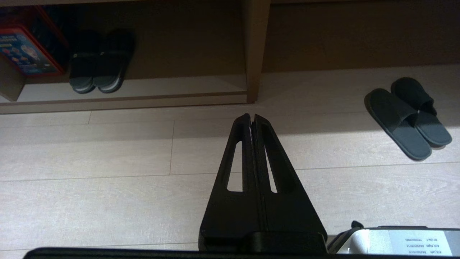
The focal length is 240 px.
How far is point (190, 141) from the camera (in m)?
0.79
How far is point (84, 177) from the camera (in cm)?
74.1
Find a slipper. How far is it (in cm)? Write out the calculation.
Position in the image: (392, 112)
Edges: (373, 90), (430, 154)
Size in the image = √((430 − 373)² + (154 − 90)²) = 86 px
True size ≈ 26.9 cm
Depth = focal length × true size / size in the image = 240 × 26.9 / 86 = 75.1 cm
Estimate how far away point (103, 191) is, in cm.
72.2
